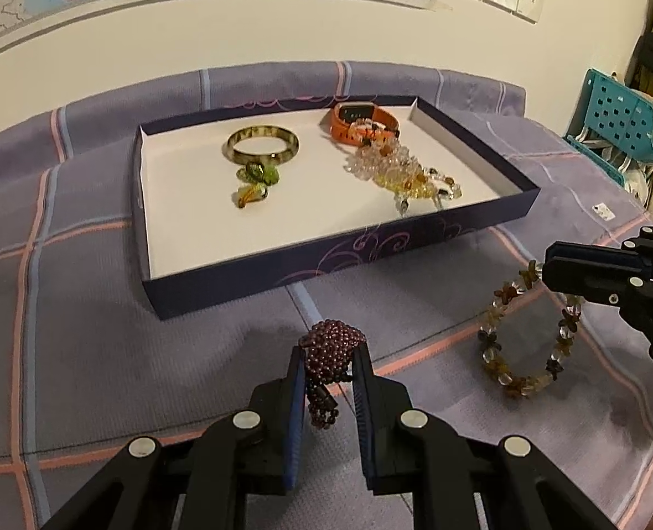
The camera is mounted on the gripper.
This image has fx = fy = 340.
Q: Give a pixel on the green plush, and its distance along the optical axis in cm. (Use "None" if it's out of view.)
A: None
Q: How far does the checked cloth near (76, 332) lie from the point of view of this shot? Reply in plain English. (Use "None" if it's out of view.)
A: The camera is 14.5 centimetres from the checked cloth near (76, 332).
